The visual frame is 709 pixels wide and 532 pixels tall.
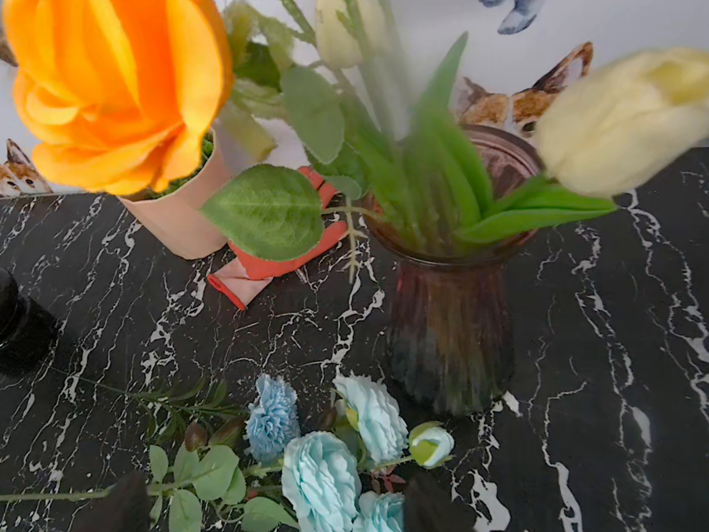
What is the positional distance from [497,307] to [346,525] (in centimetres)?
17.3

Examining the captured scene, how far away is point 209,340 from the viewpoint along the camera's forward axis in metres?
0.471

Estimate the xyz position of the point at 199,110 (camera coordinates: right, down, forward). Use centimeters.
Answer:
(-3.7, -3.4, 9.5)

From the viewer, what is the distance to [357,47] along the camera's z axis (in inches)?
8.30

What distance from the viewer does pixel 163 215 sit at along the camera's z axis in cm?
45.6

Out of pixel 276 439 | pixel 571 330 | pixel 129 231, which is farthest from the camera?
pixel 129 231

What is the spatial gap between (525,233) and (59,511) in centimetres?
47.3

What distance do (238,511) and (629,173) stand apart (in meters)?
0.372

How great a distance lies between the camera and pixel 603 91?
5.12 inches

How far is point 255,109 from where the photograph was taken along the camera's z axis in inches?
5.72

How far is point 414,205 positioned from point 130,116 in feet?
0.542

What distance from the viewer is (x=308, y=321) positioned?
0.467m

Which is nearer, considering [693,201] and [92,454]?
[92,454]

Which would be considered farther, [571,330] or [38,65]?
[571,330]

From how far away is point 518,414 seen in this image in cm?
39.1

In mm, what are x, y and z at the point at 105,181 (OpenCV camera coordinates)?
(-63, -20, 98)

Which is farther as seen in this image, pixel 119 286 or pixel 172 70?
pixel 119 286

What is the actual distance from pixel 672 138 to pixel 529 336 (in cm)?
32.2

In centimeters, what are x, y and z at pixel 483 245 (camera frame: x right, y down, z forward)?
(6.2, -1.0, 23.3)

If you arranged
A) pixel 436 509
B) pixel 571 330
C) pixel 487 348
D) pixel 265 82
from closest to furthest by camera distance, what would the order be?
1. pixel 436 509
2. pixel 265 82
3. pixel 487 348
4. pixel 571 330

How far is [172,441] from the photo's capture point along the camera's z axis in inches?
16.17

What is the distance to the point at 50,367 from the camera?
48.1cm

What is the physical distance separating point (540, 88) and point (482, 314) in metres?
0.332
